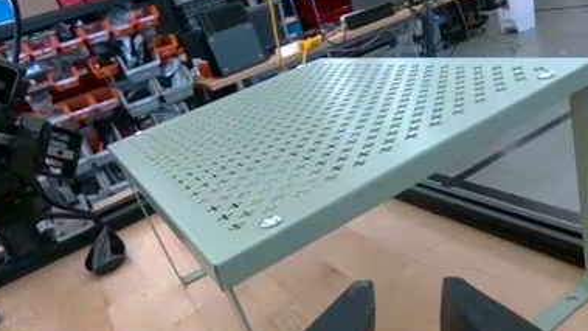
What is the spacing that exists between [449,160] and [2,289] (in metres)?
0.643

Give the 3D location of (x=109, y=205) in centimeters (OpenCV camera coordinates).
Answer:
(-27.1, 6.2, 77.9)

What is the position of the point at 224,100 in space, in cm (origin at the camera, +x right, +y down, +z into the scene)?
(-6.4, -6.1, 49.7)

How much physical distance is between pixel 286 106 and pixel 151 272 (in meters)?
0.280

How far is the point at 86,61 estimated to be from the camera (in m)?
2.210

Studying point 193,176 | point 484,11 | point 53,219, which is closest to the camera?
point 193,176

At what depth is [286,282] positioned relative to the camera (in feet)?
1.486

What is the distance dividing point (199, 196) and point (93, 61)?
2.125 meters

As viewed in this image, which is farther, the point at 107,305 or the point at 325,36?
the point at 325,36

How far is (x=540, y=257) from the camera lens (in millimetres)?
358

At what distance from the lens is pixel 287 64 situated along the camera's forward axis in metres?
2.401

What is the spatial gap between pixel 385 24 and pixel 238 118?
2.290 meters

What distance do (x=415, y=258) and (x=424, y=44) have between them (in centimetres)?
295.5

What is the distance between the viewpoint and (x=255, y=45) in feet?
7.895

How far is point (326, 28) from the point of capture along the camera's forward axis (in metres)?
2.696

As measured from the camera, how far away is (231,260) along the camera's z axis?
7.43 inches

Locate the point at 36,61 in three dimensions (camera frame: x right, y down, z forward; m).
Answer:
(-0.976, -0.391, 2.094)

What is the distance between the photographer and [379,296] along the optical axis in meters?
0.386

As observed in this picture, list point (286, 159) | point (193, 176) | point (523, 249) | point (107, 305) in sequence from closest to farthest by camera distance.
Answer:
point (286, 159) → point (193, 176) → point (523, 249) → point (107, 305)

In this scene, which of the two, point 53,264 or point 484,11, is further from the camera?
point 484,11

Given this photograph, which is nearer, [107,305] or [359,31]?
[107,305]

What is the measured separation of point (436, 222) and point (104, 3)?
6.562 ft

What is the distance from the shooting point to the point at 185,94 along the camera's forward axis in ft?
7.464
